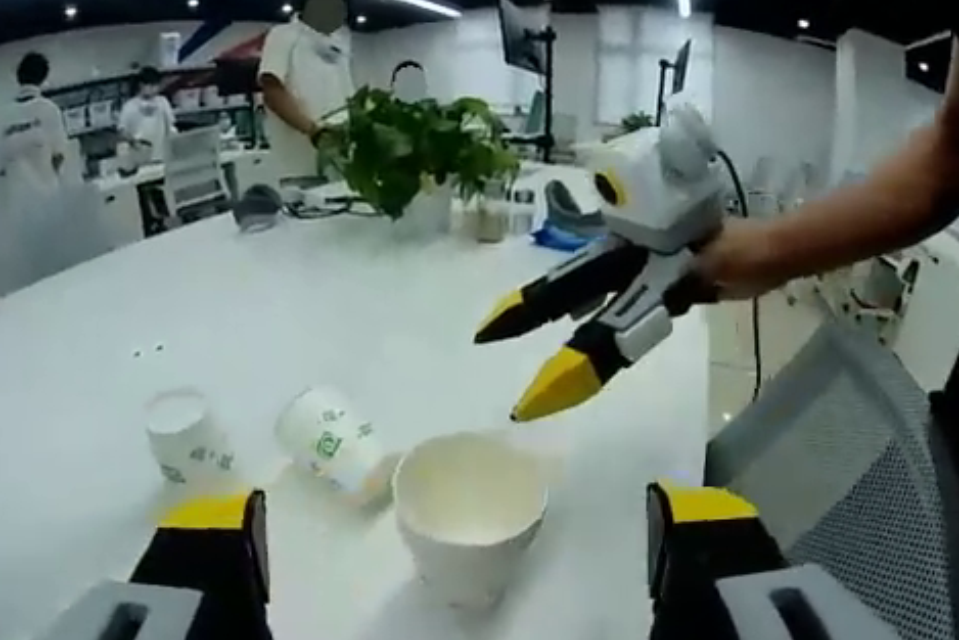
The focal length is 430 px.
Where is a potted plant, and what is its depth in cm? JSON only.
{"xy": [399, 152], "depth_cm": 73.2}
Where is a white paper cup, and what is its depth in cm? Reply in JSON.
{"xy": [469, 489], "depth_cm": 20.0}
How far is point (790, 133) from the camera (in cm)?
385.8
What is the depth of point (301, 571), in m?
0.229
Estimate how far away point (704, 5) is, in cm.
389.2
